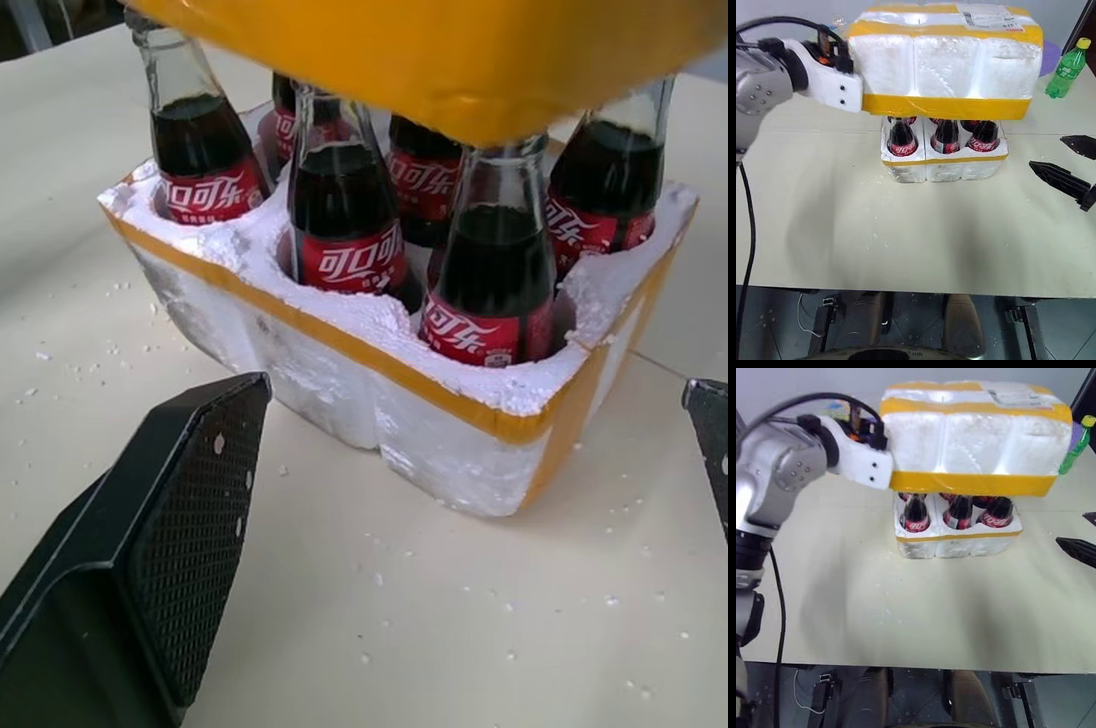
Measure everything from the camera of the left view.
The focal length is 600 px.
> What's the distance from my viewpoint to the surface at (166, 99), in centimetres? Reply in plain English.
The surface at (166, 99) sits 26.4 cm from the camera.
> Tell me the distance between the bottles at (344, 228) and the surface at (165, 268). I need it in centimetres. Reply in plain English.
A string stretched from the bottles at (344, 228) to the surface at (165, 268) would measure 11.2 cm.
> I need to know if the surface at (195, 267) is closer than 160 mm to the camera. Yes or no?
no
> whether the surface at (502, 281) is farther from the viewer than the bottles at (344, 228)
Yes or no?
no
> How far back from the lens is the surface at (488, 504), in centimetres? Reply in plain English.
The camera sees the surface at (488, 504) at a depth of 26.5 cm.
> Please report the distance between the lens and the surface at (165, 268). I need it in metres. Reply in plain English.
Looking through the camera, the surface at (165, 268) is about 0.298 m away.
